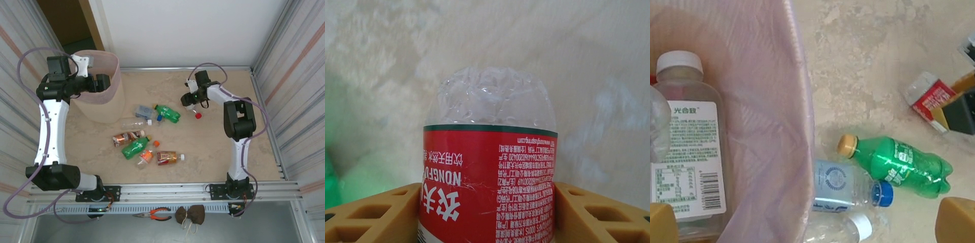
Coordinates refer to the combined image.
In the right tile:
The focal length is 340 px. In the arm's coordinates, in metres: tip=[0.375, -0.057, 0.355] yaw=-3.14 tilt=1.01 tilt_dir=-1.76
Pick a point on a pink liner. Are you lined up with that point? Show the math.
Pink liner: at (787, 60)
Going straight down, the gripper lands at: (765, 236)
Offset right in the image ≈ 0.004 m
Offset up in the image ≈ 0.081 m
Image right, in the arm's axes = (cos(yaw), sin(yaw)) = (cos(-3.14), sin(-3.14)) = (-1.000, -0.002)
Image up, in the arm's axes = (-sin(yaw), cos(yaw)) = (0.002, -1.000)
Move = offset right × image right + offset up × image up = 0.004 × (-1.000, -0.002) + 0.081 × (0.002, -1.000) = (-0.004, -0.081) m
New position = tip + move = (0.375, -0.057) + (-0.004, -0.081) = (0.371, -0.138) m
Length of the move = √((-0.004)² + (-0.081)²) = 0.081 m
Lined up (within 0.02 m)? 0.081 ≥ 0.02, so no
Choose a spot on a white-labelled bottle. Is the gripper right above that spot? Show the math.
White-labelled bottle: at (683, 146)
Going straight down, the gripper lands at: (765, 236)
Offset right in the image ≈ -0.045 m
Offset up in the image ≈ 0.075 m
Image right, in the arm's axes = (cos(yaw), sin(yaw)) = (cos(-3.14), sin(-3.14)) = (-1.000, -0.002)
Image up, in the arm's axes = (-sin(yaw), cos(yaw)) = (0.002, -1.000)
Move = offset right × image right + offset up × image up = -0.045 × (-1.000, -0.002) + 0.075 × (0.002, -1.000) = (0.045, -0.075) m
New position = tip + move = (0.375, -0.057) + (0.045, -0.075) = (0.420, -0.132) m
Length of the move = √(0.045² + (-0.075)²) = 0.087 m
Lined up (within 0.02 m)? 0.087 ≥ 0.02, so no
